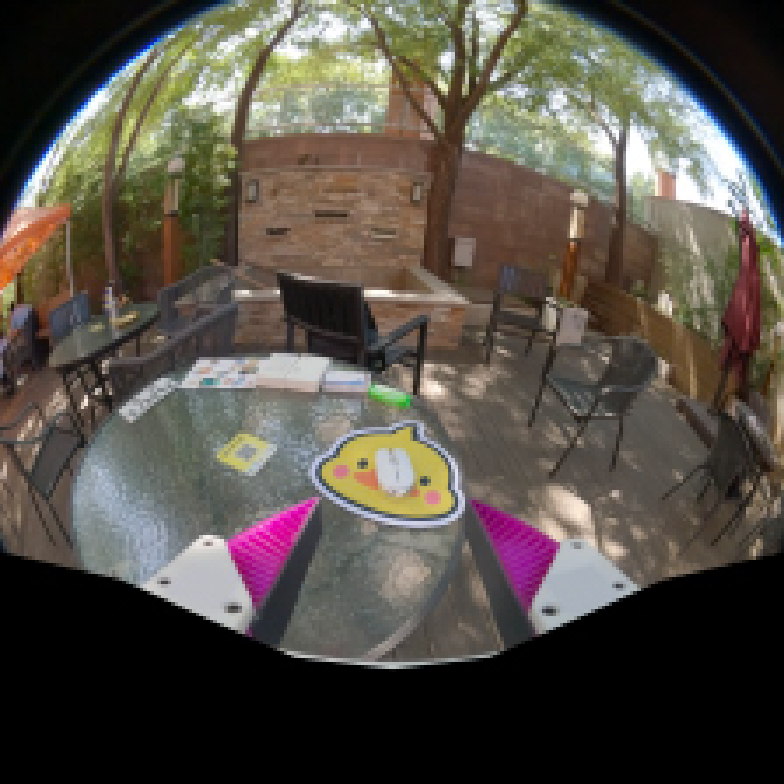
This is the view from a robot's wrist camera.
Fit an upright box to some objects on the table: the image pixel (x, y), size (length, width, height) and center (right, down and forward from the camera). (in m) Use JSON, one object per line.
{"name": "yellow duck mouse pad", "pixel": [383, 474], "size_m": [0.223, 0.222, 0.029], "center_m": [0.000, 0.128, 0.473]}

